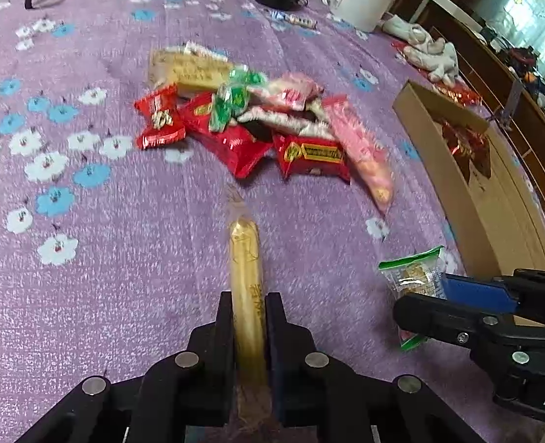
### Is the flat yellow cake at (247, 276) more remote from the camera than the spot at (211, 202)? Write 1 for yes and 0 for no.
0

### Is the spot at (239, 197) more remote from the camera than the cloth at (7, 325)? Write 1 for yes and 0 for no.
1

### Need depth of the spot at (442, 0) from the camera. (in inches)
Somewhere near 37.1 inches.

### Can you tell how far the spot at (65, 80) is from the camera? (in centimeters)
Roughly 17.3 centimeters.

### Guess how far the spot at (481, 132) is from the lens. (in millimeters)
I'd estimate 370 millimeters.

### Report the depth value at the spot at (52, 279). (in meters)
Depth: 0.115 meters.

